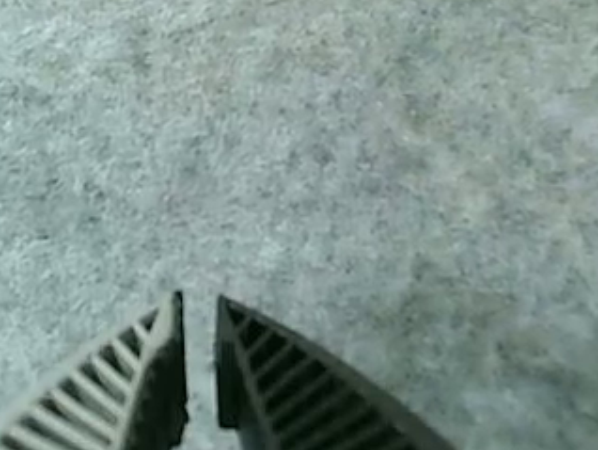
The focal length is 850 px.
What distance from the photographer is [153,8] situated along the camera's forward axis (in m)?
0.184

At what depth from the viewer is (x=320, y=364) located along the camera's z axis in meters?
0.111

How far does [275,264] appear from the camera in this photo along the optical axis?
168 mm

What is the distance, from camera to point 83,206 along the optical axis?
0.579ft

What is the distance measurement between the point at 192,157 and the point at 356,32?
0.141 ft

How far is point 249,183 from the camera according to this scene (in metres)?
0.173

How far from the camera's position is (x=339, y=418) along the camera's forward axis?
0.102m

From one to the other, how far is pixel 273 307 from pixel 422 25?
0.214 feet

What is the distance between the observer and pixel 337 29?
0.177 m

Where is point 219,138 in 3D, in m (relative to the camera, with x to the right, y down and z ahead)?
(-0.017, -0.018, 0.175)

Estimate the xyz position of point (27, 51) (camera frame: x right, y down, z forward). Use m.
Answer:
(-0.061, -0.039, 0.186)

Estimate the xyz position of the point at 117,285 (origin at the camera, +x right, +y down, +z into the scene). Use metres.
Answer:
(-0.036, 0.012, 0.171)

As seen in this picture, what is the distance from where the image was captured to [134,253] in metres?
0.172

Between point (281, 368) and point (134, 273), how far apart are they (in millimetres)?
66

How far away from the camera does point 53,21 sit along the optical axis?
0.613 feet

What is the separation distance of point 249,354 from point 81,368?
0.023m
